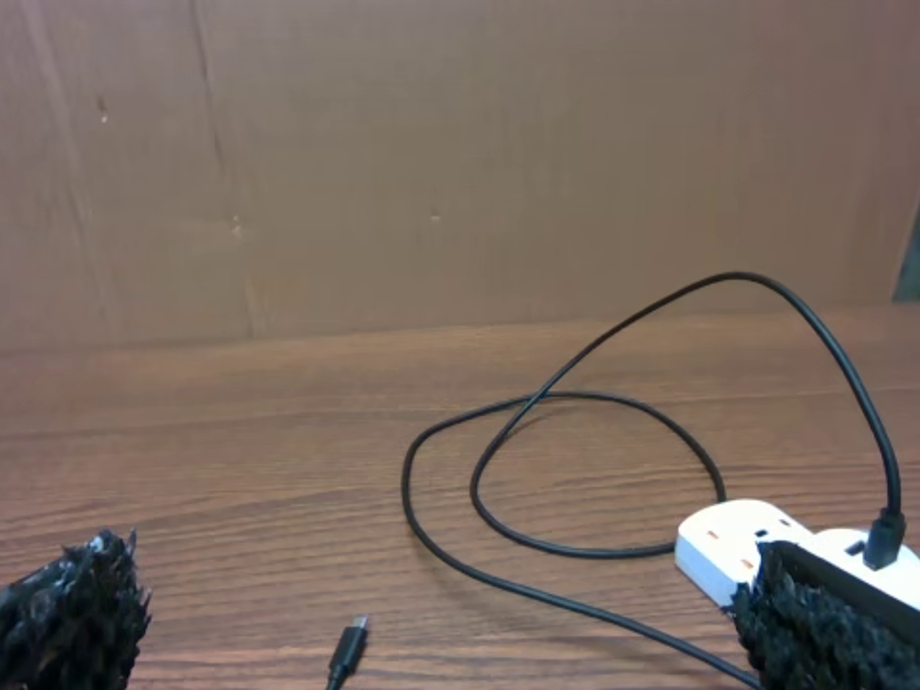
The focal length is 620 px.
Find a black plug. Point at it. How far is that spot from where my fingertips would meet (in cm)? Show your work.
Where the fingertips would meet: pixel (453, 570), depth ≈ 9.5 cm
Black plug: pixel (888, 528), depth ≈ 25.1 cm
Ahead = object depth - fingertip depth = 25.1 - 9.5 = 15.6 cm
Right of the fingertips ≈ 17.7 cm
Down from the fingertips ≈ 4.1 cm
Straight-line distance = √(ahead² + right² + down²) = √(15.6² + 17.7² + 4.1²) = 23.9 cm
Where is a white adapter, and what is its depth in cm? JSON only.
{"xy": [721, 533], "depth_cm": 32.5}
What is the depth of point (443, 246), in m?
0.621
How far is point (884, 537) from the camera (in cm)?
25.2
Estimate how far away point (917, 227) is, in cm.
63.7
